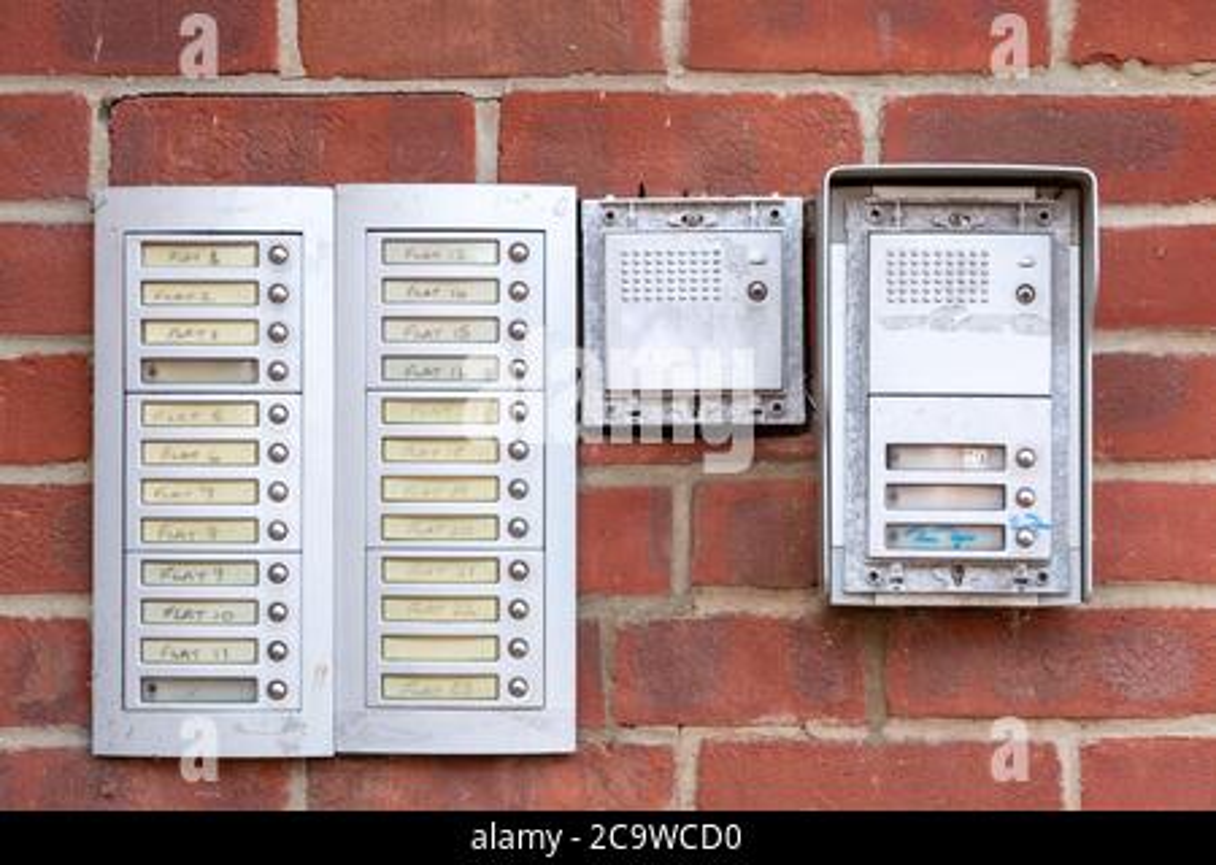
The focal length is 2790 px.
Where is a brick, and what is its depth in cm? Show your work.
Location: (293, 139)
Edge pixels: (112, 141), (474, 136)
Size in pixels = sqrt((474 - 112)**2 + (141 - 136)**2) = 362 px
Actual size ~ 21.5 cm
Depth = focal length * actual size / size in pixels = 2790 * 21.5 / 362 = 165.7 cm
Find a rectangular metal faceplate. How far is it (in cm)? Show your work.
Location: (217, 474)
Edge pixels: (217, 187), (217, 755)
Size in pixels = 755 - 187 = 568 px
Actual size ~ 33.3 cm
Depth = focal length * actual size / size in pixels = 2790 * 33.3 / 568 = 163.6 cm
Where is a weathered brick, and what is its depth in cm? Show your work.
Location: (498, 782)
Edge pixels: (309, 787), (671, 777)
Size in pixels = sqrt((671 - 309)**2 + (787 - 777)**2) = 362 px
Actual size ~ 21.5 cm
Depth = focal length * actual size / size in pixels = 2790 * 21.5 / 362 = 165.7 cm
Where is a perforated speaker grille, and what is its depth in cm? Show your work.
Location: (936, 277)
Edge pixels: (887, 274), (987, 277)
Size in pixels = sqrt((987 - 887)**2 + (277 - 274)**2) = 100 px
Actual size ~ 5.8 cm
Depth = focal length * actual size / size in pixels = 2790 * 5.8 / 100 = 161.8 cm
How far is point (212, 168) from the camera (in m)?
1.655
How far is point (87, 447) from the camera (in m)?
1.649
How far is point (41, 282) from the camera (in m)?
1.650
